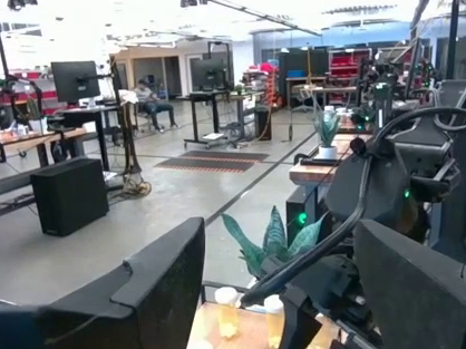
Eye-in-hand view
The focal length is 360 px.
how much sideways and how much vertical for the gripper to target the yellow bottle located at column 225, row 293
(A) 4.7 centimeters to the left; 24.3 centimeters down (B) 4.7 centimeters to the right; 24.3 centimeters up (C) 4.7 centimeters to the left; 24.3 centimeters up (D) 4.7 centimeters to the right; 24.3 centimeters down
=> (A) 4.7 centimeters to the left; 24.3 centimeters down
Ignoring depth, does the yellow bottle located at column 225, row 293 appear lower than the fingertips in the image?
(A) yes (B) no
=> (A) yes
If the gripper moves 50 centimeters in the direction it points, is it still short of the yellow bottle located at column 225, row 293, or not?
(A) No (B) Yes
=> (A) No
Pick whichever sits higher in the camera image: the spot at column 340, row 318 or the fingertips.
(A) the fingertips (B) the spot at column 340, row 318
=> (A) the fingertips
